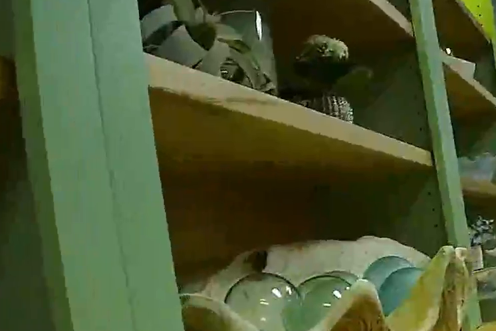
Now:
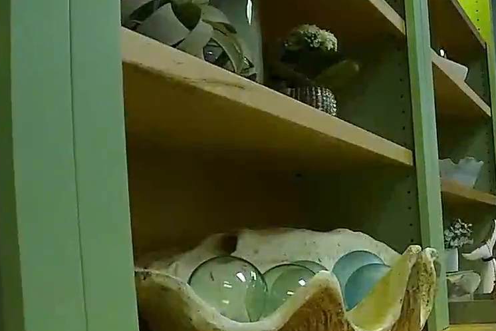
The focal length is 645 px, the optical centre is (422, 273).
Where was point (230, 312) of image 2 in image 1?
[270, 329]
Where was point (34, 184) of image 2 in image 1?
[75, 217]
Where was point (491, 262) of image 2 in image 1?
out of view
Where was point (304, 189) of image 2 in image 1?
[326, 199]
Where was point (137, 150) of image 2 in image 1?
[160, 175]
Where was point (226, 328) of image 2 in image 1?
out of view
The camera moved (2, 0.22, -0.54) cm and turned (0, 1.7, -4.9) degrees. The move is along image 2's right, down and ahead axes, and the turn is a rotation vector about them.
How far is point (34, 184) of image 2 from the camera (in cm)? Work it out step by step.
In image 1: (75, 217)
Lens distortion: too large to triangulate
Depth: about 37.6 cm
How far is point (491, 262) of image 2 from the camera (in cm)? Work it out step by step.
In image 1: out of view, so can't triangulate
Depth: about 189.4 cm
